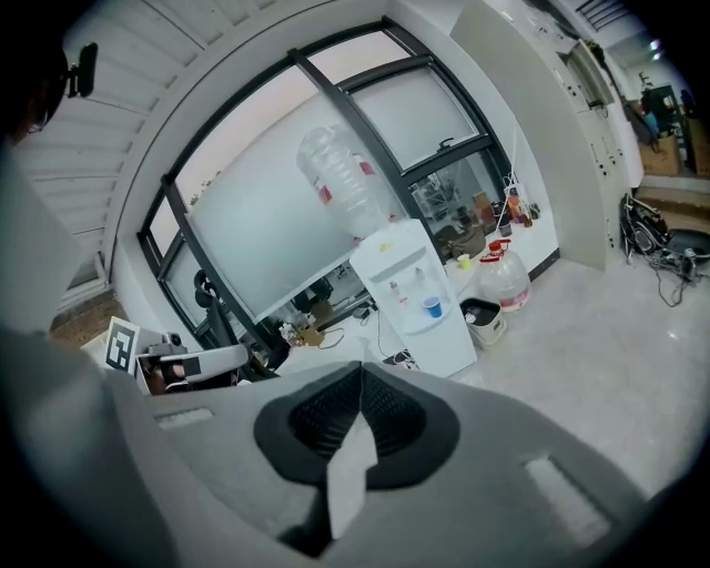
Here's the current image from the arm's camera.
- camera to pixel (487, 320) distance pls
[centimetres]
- The camera is 81.2 cm from pixel (487, 320).
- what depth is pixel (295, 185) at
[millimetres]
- Estimated at 1108 mm.
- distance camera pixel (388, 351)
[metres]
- Roughly 1.093 m from the viewpoint.
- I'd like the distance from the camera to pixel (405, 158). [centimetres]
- Around 103.5 cm.
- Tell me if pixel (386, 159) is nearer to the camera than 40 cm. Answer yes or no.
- no
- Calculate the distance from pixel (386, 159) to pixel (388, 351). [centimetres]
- Estimated: 131.1 cm.
